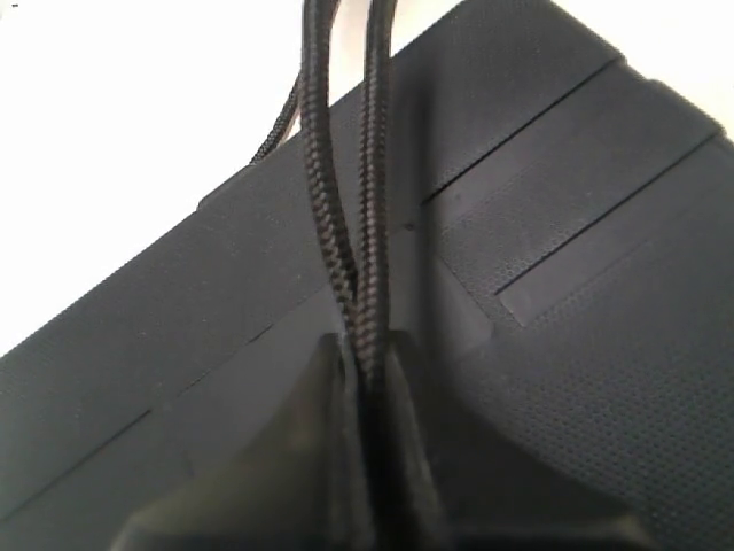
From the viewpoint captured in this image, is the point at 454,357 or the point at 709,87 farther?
the point at 709,87

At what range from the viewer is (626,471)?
0.384 feet

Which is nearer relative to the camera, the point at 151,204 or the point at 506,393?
the point at 506,393

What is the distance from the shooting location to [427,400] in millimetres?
86

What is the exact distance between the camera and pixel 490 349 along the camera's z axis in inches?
5.30

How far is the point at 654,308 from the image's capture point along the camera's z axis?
0.411ft

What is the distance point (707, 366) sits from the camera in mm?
118

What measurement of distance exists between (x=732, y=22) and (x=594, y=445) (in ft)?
0.628

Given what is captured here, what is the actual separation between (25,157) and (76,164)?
4.9cm

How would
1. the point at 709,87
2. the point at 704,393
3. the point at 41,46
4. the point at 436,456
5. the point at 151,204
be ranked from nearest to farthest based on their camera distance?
the point at 436,456 → the point at 704,393 → the point at 709,87 → the point at 151,204 → the point at 41,46

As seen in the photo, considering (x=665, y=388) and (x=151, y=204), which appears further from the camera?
(x=151, y=204)

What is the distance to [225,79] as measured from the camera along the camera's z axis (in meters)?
0.326

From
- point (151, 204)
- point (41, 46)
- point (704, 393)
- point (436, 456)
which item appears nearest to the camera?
point (436, 456)

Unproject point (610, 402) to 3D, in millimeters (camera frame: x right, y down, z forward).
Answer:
(53, 33, 122)

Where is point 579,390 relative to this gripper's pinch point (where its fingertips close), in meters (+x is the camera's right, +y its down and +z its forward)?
(0.045, -0.001, 0.005)

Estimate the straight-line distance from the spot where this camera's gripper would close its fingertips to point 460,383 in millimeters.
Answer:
26

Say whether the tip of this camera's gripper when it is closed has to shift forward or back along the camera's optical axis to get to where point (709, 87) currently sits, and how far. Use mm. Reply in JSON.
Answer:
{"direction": "forward", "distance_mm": 97}

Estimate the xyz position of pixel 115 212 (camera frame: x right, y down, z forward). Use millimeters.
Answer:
(-141, -21, 320)

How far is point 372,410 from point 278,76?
0.250m

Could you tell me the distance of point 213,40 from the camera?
344mm

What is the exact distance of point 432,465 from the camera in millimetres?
67

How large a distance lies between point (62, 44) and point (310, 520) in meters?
0.444

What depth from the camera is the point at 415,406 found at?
84mm

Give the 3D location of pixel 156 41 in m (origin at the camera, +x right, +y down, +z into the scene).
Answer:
(-0.134, -0.133, 0.365)

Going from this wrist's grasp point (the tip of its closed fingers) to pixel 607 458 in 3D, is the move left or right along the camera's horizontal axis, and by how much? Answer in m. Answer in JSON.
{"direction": "right", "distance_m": 0.049}

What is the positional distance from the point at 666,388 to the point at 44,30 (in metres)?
0.468

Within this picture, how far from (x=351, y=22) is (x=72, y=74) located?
0.210 meters
